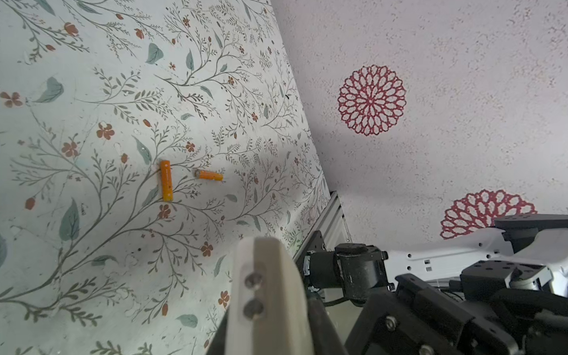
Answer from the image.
Q1. Give the range difference of the spot at pixel (x=484, y=174) relative to the spot at pixel (x=442, y=262). Answer in a sentence.
A1. The depth of the spot at pixel (x=484, y=174) exceeds that of the spot at pixel (x=442, y=262) by 22.0cm.

Q2. Please report the distance between the lens and the floral table near (x=38, y=91). Answer in a sentence.
A2. In camera coordinates, the floral table near (x=38, y=91) has a depth of 21.0cm.

Q3. Depth reading at the spot at pixel (x=165, y=213)? Answer in a sentence.
A3. The distance from the camera to the spot at pixel (x=165, y=213) is 29.4cm.

Q4. What's the distance to the spot at pixel (x=78, y=131) from the camera position? Answer in a sentence.
A4. The spot at pixel (x=78, y=131) appears at a camera distance of 23.1cm.

Q5. what is distance of the spot at pixel (x=500, y=213) to the camera
Answer in a sentence.
A5. In this image, the depth of the spot at pixel (x=500, y=213) is roughly 66.9cm.

